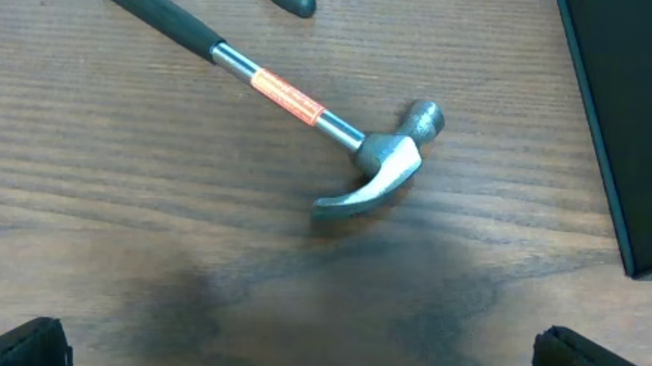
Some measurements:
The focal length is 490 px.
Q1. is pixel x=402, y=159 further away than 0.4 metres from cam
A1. no

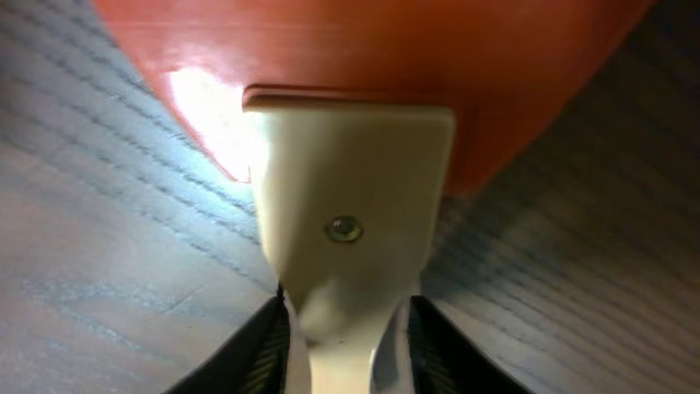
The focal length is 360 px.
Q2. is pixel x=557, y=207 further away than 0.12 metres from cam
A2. no

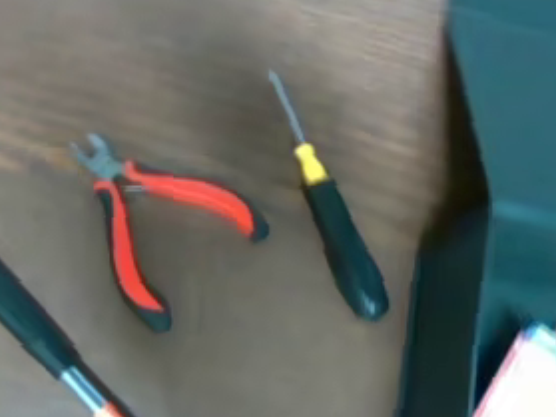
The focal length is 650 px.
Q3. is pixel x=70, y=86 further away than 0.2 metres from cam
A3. yes

